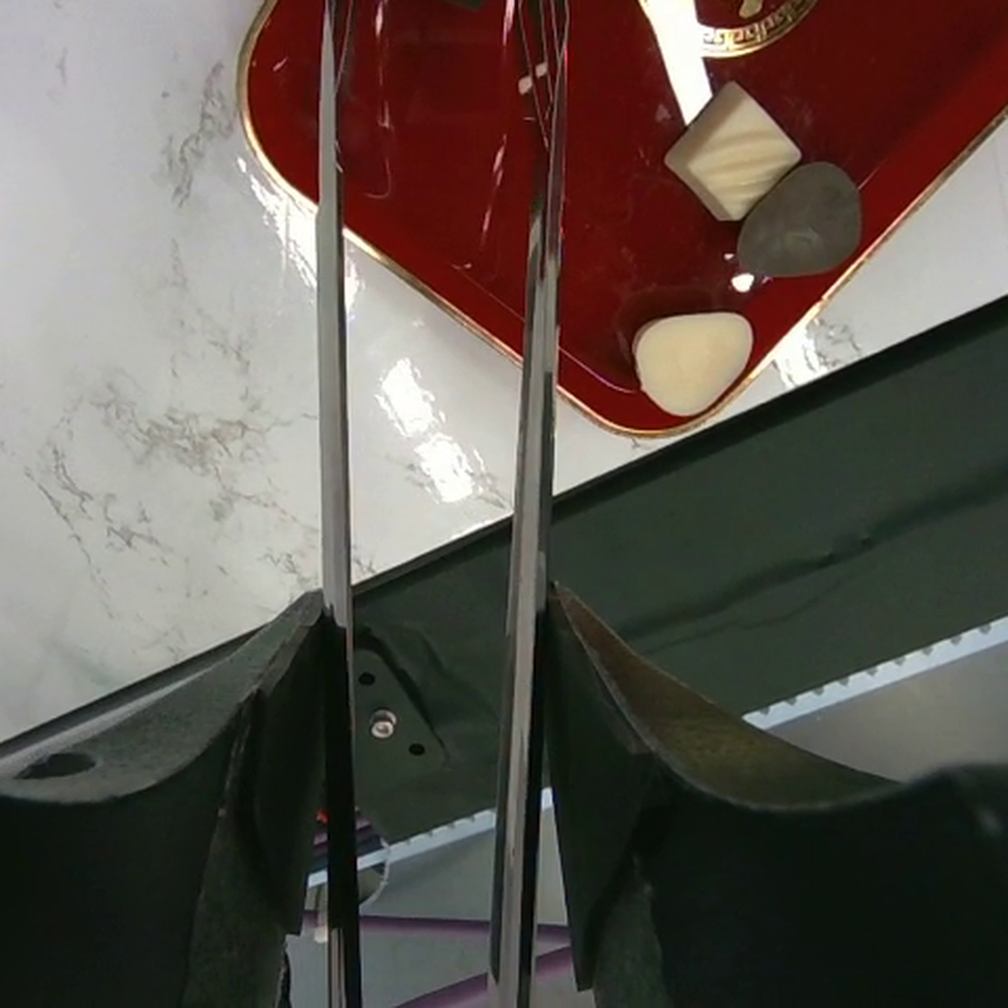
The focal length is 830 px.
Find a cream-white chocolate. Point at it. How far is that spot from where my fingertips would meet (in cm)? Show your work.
Where the fingertips would meet: pixel (433, 610), depth ≈ 14.9 cm
Cream-white chocolate: pixel (731, 156), depth ≈ 21.9 cm
Forward = object depth - fingertip depth = 21.9 - 14.9 = 7.0 cm
Right of the fingertips ≈ 7.9 cm
Down from the fingertips ≈ -11.3 cm
Distance = √(forward² + right² + down²) = √(7.0² + 7.9² + (-11.3)²) = 15.5 cm
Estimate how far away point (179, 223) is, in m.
0.24
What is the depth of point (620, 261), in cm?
24.7
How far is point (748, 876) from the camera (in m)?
0.05
